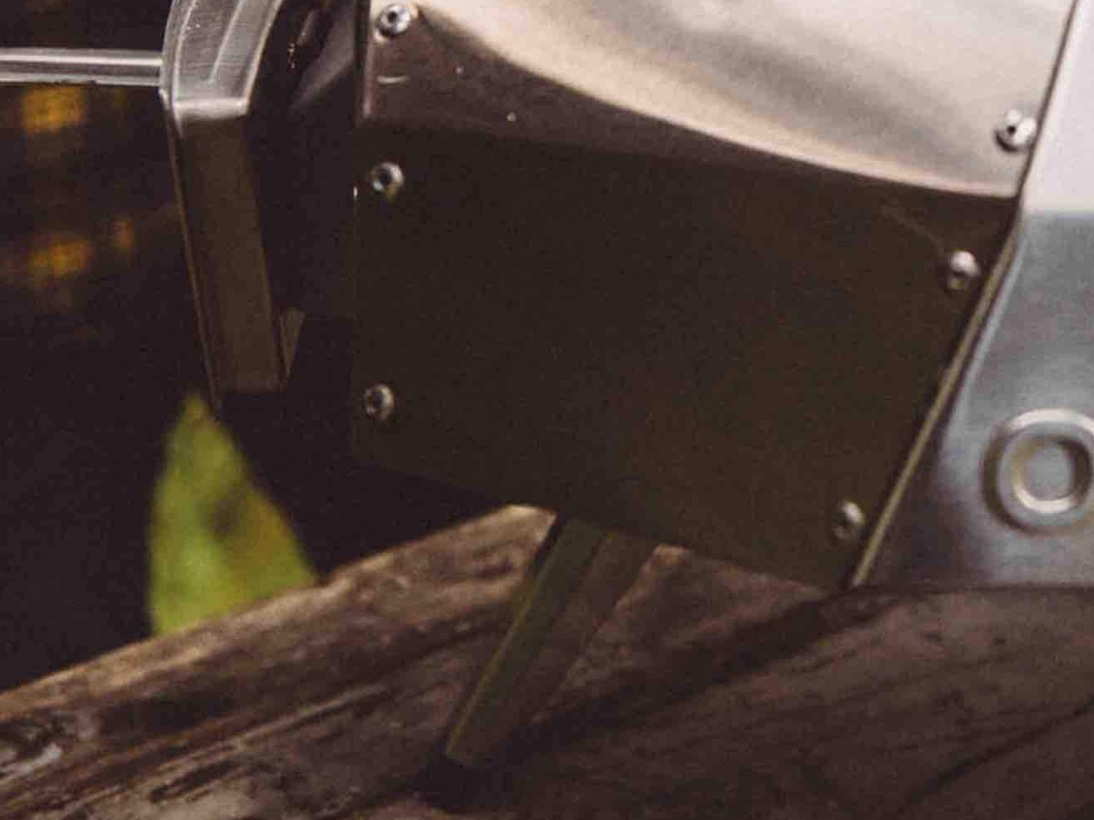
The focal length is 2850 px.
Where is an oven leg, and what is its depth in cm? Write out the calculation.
Location: (544, 632)
Edges: (458, 762), (610, 533)
Apparent span = sqrt((610 - 458)**2 + (762 - 533)**2) = 275 px
Actual span ~ 7.3 cm
Distance from the camera = focal length * actual span / apparent span = 2850 * 7.3 / 275 = 75.7 cm
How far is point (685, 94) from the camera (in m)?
0.629
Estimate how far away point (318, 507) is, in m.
0.991
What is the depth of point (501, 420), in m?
0.657
